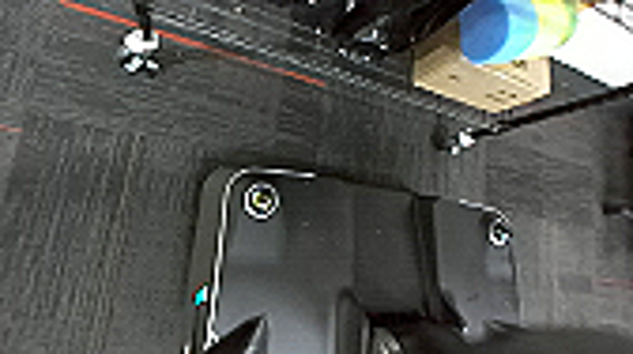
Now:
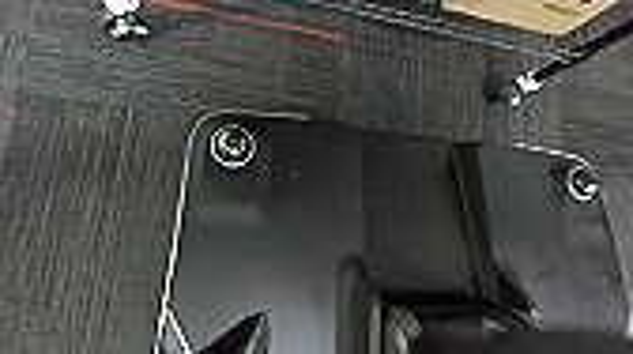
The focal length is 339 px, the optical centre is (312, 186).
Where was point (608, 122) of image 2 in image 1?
[518, 170]
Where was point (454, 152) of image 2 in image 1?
[415, 202]
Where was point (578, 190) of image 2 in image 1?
[496, 237]
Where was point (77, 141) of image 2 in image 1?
[84, 164]
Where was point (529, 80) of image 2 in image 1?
[467, 136]
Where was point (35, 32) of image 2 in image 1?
[45, 54]
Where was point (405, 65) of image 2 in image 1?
[373, 113]
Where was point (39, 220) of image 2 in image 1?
[46, 239]
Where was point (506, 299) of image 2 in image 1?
[446, 318]
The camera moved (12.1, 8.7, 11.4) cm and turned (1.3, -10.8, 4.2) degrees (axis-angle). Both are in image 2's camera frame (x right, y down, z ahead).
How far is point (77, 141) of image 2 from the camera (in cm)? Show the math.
Same point in image 1: (84, 164)
Lens distortion: small
With the camera's turn undone = (84, 164) rotated by (-1.3, 10.8, -4.2) degrees = (167, 186)
Parallax in x = 167 - 77 = 90 px
Pixels from centre = 167 - 312 = -145 px
Depth = (focal length · move right - pixels from centre · move ahead) / parallax = (339 · 12.1 - (-145) · 11.4) / 90 = (4101.9 - (-1653)) / 90 = 5754.9 / 90 = 63.9 cm
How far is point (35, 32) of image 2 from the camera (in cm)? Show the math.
Same point in image 1: (45, 54)
Lens distortion: small
With the camera's turn undone = (45, 54) rotated by (-1.3, 10.8, -4.2) degrees = (130, 93)
Parallax in x = 130 - 35 = 95 px
Pixels from centre = 130 - 312 = -182 px
Depth = (focal length · move right - pixels from centre · move ahead) / parallax = (339 · 12.1 - (-182) · 11.4) / 95 = (4101.9 - (-2074.8)) / 95 = 6176.7 / 95 = 65.0 cm
